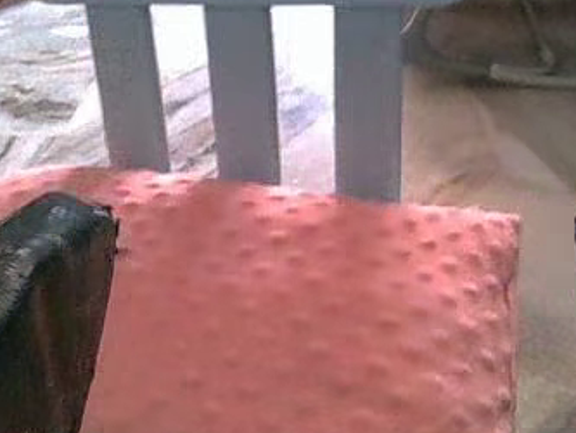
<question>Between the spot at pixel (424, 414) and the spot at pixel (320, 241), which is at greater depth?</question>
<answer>the spot at pixel (320, 241)</answer>
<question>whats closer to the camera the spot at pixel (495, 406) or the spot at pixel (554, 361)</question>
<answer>the spot at pixel (495, 406)</answer>
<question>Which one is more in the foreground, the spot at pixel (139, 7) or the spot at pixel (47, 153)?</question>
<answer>the spot at pixel (139, 7)</answer>
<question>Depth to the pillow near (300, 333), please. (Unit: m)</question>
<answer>about 0.36 metres</answer>
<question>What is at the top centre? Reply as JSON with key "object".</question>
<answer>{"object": "grey vertical slats"}</answer>
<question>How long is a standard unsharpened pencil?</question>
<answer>A standard unsharpened pencil is about 19 cm long.</answer>
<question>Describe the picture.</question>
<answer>A pink, bumpy, cushion-like object sits in front of three grey vertical slats, with a dark gripper finger at the left edge.</answer>
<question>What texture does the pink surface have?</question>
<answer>Dotted with small bumps</answer>
